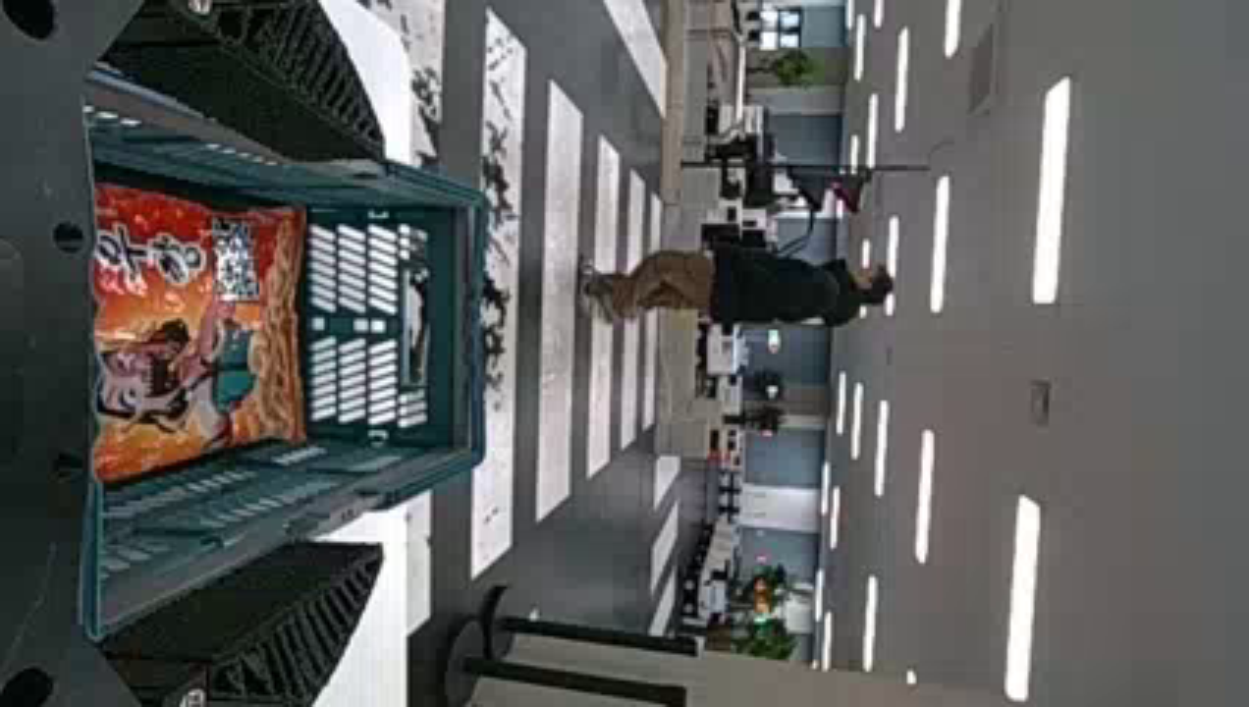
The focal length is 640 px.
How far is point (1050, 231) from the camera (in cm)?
365.9
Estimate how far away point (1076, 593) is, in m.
3.166
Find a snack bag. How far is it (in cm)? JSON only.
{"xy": [195, 266], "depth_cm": 36.3}
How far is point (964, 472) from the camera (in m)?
5.024
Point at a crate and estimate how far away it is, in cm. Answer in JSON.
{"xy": [184, 522], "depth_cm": 30.8}
